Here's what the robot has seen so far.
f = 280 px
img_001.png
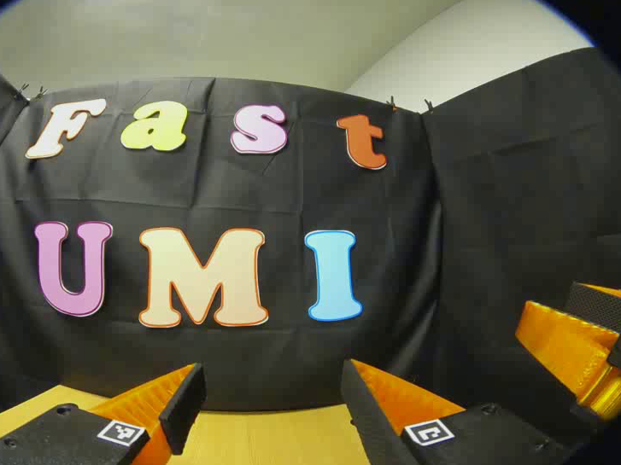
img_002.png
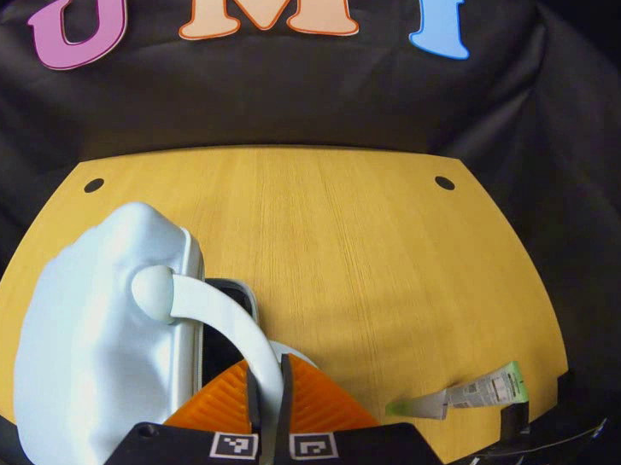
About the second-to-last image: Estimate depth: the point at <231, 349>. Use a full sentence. Measured from the camera, the point at <231, 349> is 62.0 centimeters away.
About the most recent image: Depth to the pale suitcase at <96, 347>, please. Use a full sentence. The scene depth at the pale suitcase at <96, 347> is 9.8 centimeters.
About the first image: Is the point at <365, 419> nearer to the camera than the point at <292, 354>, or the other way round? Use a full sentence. Of the point at <292, 354> and the point at <365, 419>, the one in front from the camera's view is the point at <365, 419>.
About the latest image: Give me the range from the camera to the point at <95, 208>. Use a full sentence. In camera coordinates, the point at <95, 208> has a depth of 42.9 centimeters.
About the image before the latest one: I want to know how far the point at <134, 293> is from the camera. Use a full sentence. The camera sees the point at <134, 293> at a depth of 57.1 centimeters.
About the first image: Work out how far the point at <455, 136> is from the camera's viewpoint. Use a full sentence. The distance between the camera and the point at <455, 136> comes out to 91.2 centimeters.
